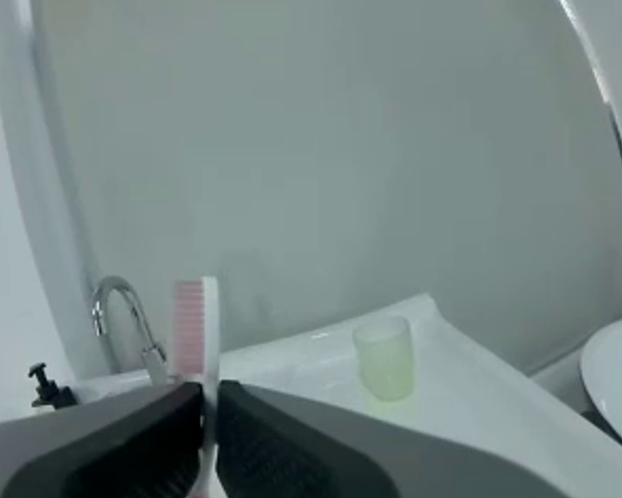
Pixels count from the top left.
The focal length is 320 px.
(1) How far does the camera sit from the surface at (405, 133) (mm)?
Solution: 709
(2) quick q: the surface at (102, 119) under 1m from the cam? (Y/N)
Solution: Y
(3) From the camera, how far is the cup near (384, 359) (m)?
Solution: 0.427
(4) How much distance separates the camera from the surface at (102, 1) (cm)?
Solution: 61.5
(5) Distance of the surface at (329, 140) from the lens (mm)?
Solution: 701
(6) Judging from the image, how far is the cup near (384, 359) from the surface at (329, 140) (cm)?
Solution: 47.6
